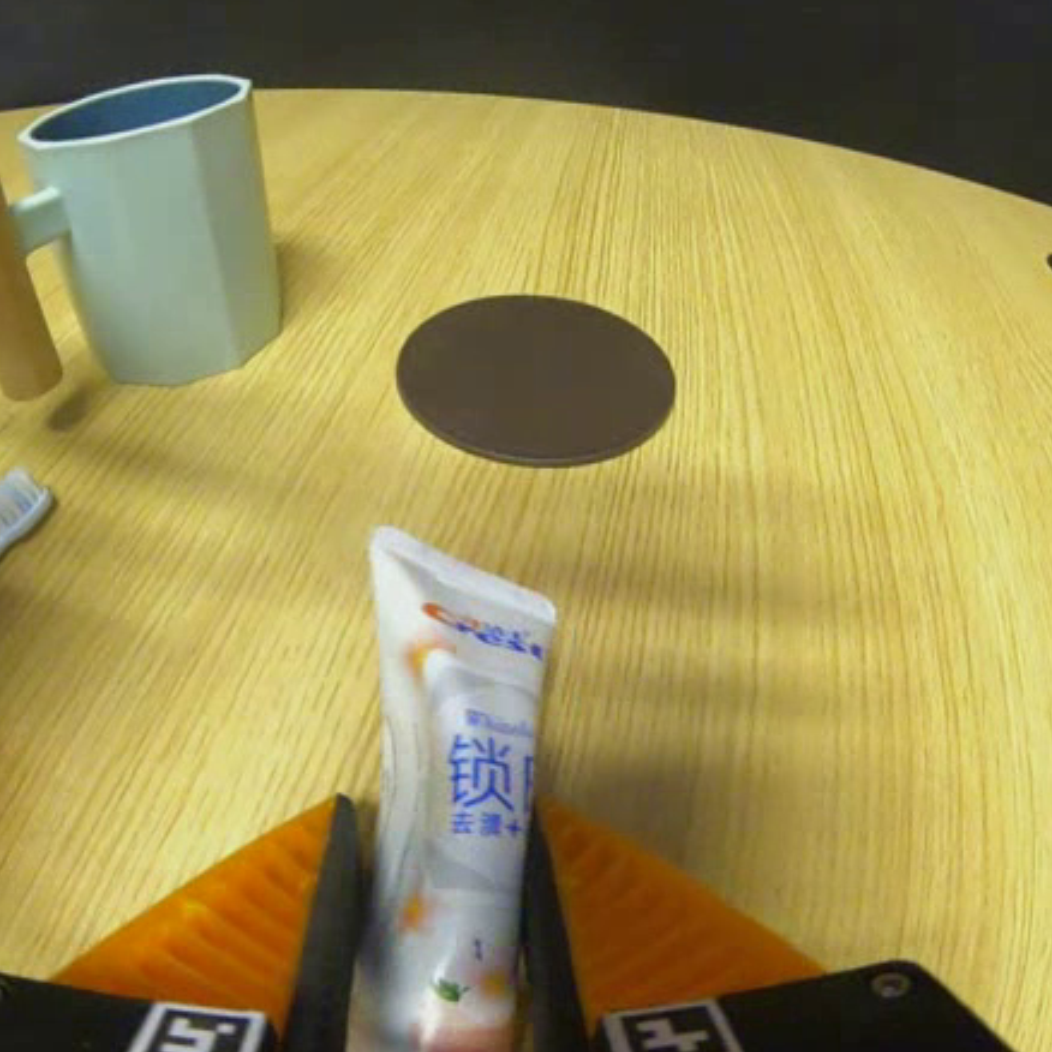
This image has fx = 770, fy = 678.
Prompt: How should the white toothpaste tube located at (459, 731) be displaced, using the camera's left/right, up/down and forward/back directions, so that it sits where the dark round coaster located at (534, 378) is? Report lengths in cm.
Response: 2.8 centimetres to the right / 8.6 centimetres up / 11.1 centimetres forward.

Prompt: In camera depth, does carrying the white toothpaste tube to the cup take it farther from the lens or closer to the lens?
Response: Farther.

Prompt: Is the dark round coaster located at (534, 378) less broad than 22 centimetres?
Response: Yes.

Prompt: Is the white toothpaste tube sitting left or right of the cup in the photo?
Response: Right.

Prompt: With respect to the cup, does the white toothpaste tube appear down or up in the frame?
Response: Down.

